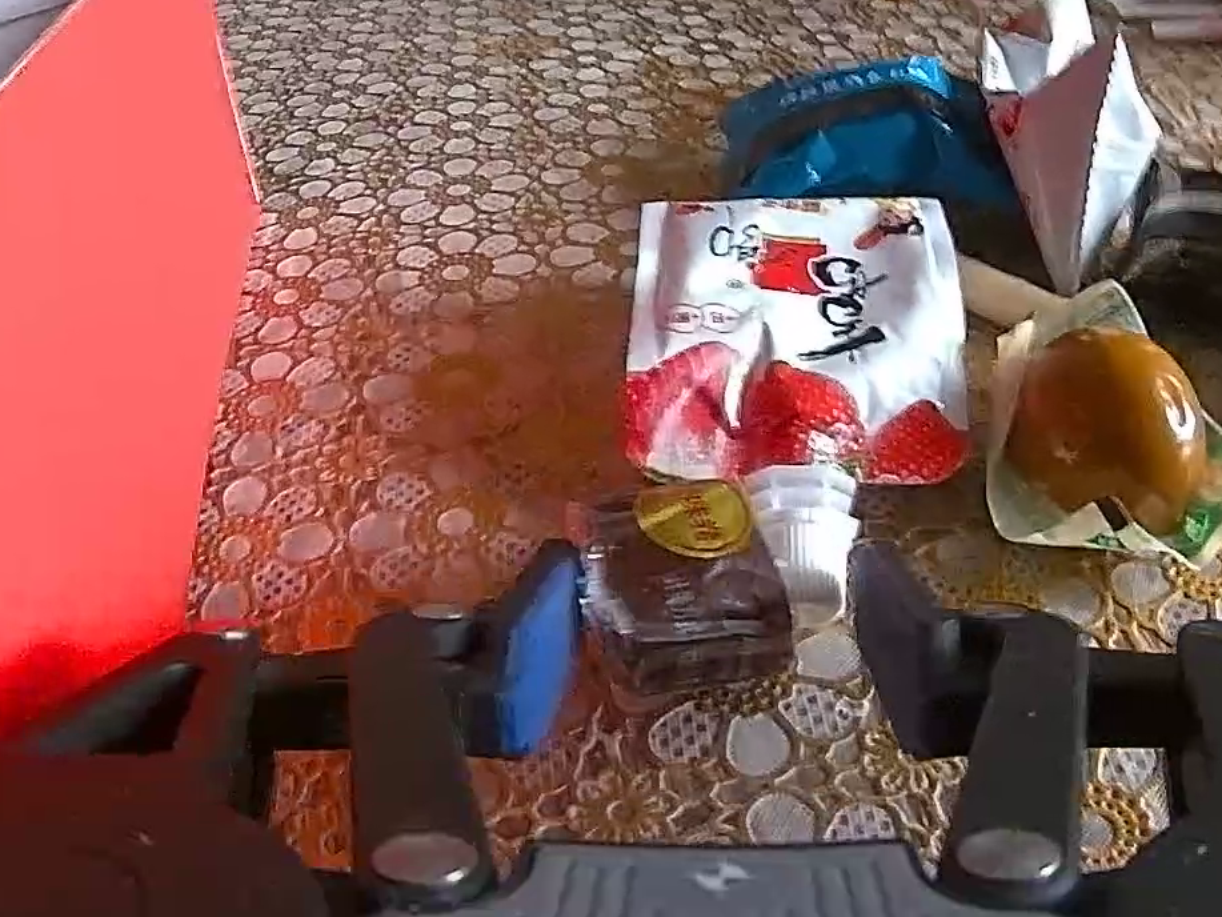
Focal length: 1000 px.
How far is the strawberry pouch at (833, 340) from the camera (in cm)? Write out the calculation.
True size: about 6.6 cm
Edge pixels: (628, 336), (964, 343)
Apparent size = sqrt((964 - 628)^2 + (343 - 336)^2) = 336 px
Distance from the camera = focal length * true size / apparent size = 1000 * 6.6 / 336 = 19.6 cm
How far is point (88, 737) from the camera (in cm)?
7.0
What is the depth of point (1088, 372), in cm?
17.9
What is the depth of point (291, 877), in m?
0.05
